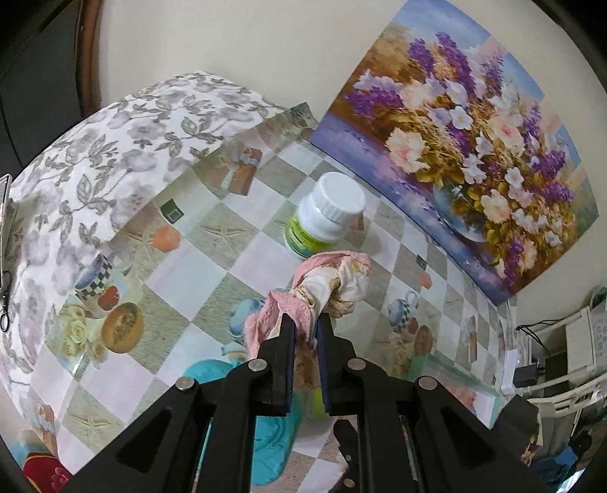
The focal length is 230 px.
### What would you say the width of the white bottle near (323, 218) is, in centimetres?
5.5 cm wide.

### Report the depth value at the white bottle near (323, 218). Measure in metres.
0.213 m or so.

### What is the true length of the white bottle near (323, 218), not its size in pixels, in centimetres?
I'd say 10.0 cm.

